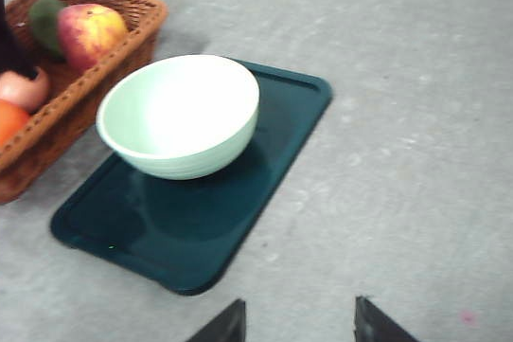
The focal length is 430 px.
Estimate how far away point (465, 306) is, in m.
0.303
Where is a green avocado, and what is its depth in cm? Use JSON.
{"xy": [45, 9], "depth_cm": 46.9}
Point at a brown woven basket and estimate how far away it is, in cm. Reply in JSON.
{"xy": [64, 117], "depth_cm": 40.1}
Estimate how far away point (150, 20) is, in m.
0.448
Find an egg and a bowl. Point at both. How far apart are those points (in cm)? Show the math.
Egg: at (13, 87), depth: about 42.2 cm
Bowl: at (178, 119), depth: about 41.3 cm
Difference in the image plane: about 16.7 cm
Depth difference = 42.2 - 41.3 = 0.9 cm
Total distance = sqrt(difference in the image plane^2 + depth difference^2) = sqrt(16.7^2 + 0.9^2) = 16.7 cm
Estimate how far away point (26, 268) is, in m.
0.347
